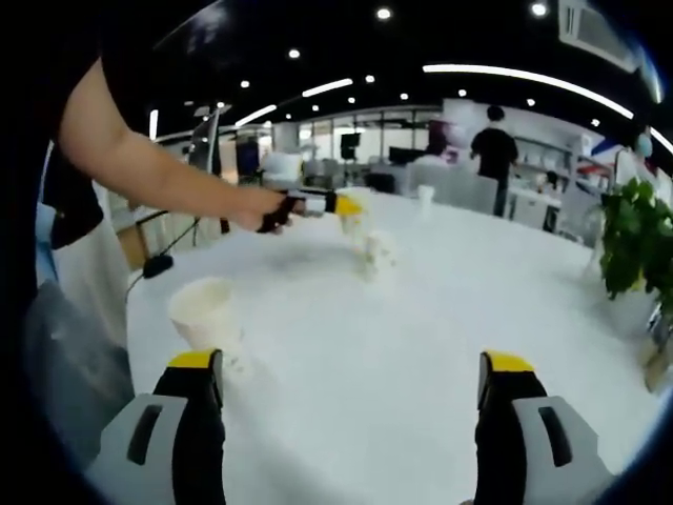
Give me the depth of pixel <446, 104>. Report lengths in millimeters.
about 3917 mm
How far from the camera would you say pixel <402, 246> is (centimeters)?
about 53.3 cm
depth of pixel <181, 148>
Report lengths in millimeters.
about 4614 mm
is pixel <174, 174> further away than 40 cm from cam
no
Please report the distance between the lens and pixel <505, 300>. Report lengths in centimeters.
about 32.1 cm
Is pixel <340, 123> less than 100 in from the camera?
no
